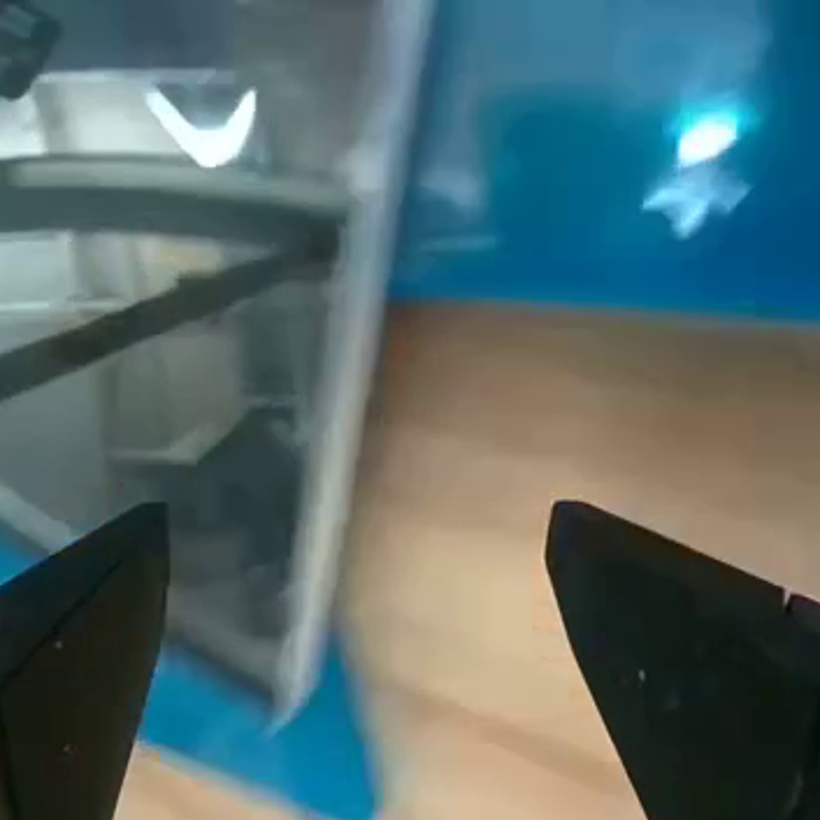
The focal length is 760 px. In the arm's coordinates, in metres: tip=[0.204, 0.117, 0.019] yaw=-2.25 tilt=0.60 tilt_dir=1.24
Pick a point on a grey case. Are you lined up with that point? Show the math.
Grey case: at (196, 396)
Where the gripper would land if it went straight down: (501, 400)
Error right in the picture ≈ -0.066 m
Error up in the picture ≈ -0.014 m
Picture right, in the arm's axes = (cos(yaw), sin(yaw)) = (cos(-2.25), sin(-2.25)) = (-0.628, -0.778)
Picture up, in the arm's axes = (-sin(yaw), cos(yaw)) = (0.778, -0.628)
Move = error right × picture right + error up × picture up = -0.066 × (-0.628, -0.778) + (-0.014) × (0.778, -0.628) = (0.031, 0.060) m
Target = tip + move = (0.204, 0.117) + (0.031, 0.060) = (0.235, 0.177) m
Distance to move = √(0.031² + 0.060²) = 0.068 m
Lined up (within 0.02 m)? 0.068 ≥ 0.02, so no
